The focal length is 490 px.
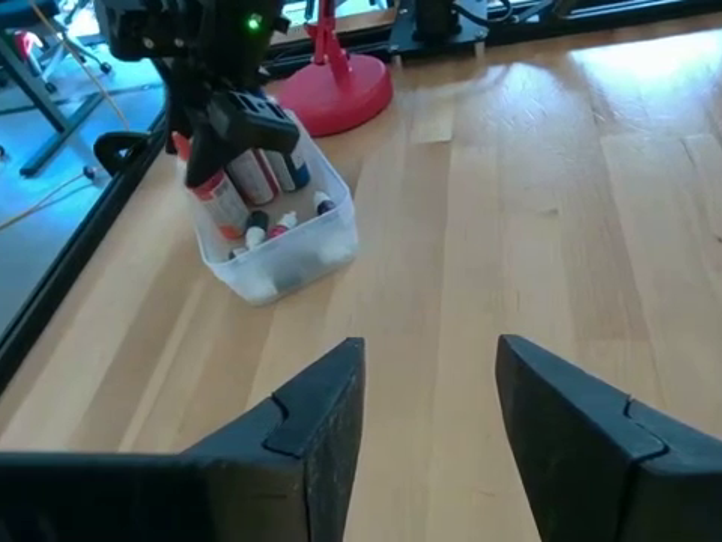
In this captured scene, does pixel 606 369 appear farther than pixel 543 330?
No

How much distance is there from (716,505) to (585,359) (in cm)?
30.0

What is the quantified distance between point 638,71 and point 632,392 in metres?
0.381

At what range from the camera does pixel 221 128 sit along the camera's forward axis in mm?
313

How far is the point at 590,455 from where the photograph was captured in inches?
2.57

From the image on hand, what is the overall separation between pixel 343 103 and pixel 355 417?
517 millimetres

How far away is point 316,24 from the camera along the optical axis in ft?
1.830

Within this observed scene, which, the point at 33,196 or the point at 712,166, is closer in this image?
the point at 712,166

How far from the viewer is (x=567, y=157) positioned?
0.450 meters

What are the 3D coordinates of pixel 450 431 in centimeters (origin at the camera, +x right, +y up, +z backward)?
(5.7, -10.3, -30.9)

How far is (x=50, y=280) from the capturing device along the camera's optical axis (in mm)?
495

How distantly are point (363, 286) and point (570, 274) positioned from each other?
164 mm

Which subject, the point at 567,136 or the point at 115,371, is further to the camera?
the point at 567,136

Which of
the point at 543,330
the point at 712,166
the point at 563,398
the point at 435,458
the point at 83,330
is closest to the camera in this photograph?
the point at 563,398

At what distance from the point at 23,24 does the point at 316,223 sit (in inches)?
159.62

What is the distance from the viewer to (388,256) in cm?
42.4

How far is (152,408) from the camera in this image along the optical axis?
1.249 ft

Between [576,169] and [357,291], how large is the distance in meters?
0.229

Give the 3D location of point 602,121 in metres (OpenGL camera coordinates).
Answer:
(0.237, 0.147, -0.471)

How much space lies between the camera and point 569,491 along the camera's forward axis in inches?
2.82

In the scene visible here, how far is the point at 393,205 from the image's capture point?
466mm

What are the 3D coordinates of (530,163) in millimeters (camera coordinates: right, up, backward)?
(160, 102, -456)

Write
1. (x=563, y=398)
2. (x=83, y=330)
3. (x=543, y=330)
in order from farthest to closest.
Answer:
(x=83, y=330) > (x=543, y=330) > (x=563, y=398)
